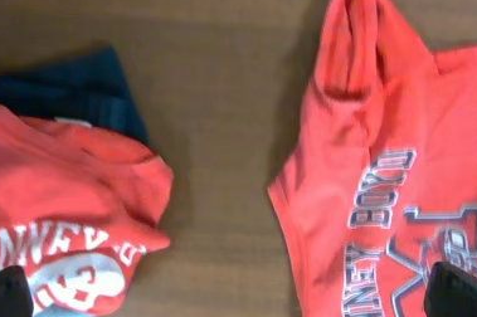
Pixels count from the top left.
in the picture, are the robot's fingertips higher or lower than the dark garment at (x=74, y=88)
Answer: Lower.
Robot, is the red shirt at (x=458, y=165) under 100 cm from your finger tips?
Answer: Yep.
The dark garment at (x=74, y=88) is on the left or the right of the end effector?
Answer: Left.
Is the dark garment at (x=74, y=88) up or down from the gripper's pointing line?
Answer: Down.
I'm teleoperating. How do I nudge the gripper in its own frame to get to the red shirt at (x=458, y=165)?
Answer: Right 25.0 cm / down 14.9 cm / forward 32.2 cm.
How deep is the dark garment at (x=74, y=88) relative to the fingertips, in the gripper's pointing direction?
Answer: 36.4 cm.
